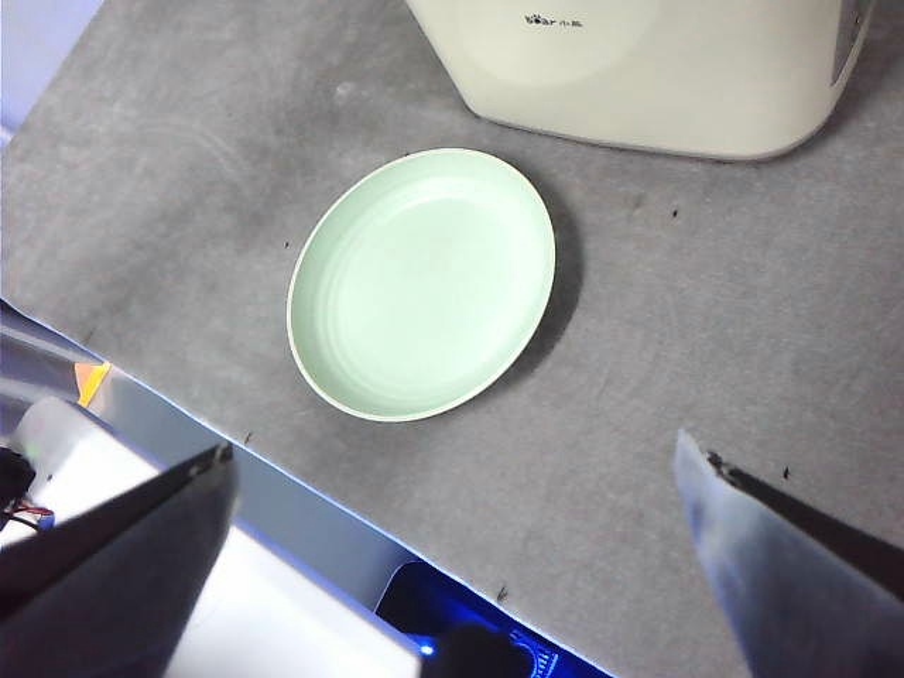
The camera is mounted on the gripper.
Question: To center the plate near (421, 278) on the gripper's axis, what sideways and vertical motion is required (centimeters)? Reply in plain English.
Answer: It's 2.8 cm left and 5.1 cm down in the gripper's frame.

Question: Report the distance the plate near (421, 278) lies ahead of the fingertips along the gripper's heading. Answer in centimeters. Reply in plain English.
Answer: Looks like 31.5 cm.

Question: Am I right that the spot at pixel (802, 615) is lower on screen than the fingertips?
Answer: Yes.

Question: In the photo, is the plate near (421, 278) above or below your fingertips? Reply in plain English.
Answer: In the photo, the plate near (421, 278) is above the fingertips.

